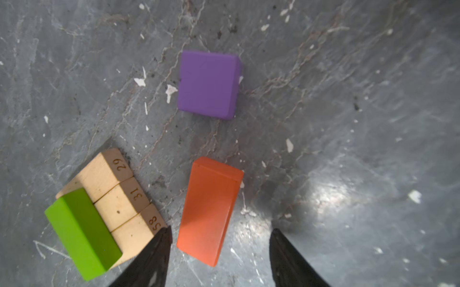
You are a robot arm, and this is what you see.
Query: How distant is the purple cube from the gripper fingertips?
1: 0.155 m 2: 0.080 m 3: 0.297 m 4: 0.571 m
Result: 2: 0.080 m
Query: Does the TCP fall short of the green slab at (82, 231) after 0.026 m along its heading?
1: Yes 2: No
Result: 2: No
Query: How far laterally do the gripper fingers have to travel to be aligned with the orange-red slab at (211, 211)?
Result: left by 0.004 m
Query: Sideways adjustment for the green slab at (82, 231)?
1: right by 0.095 m 2: left by 0.095 m
Result: 2: left by 0.095 m
Query: How much more must the gripper move forward for its fingers to be level with the orange-red slab at (211, 211)?
Result: 0.007 m
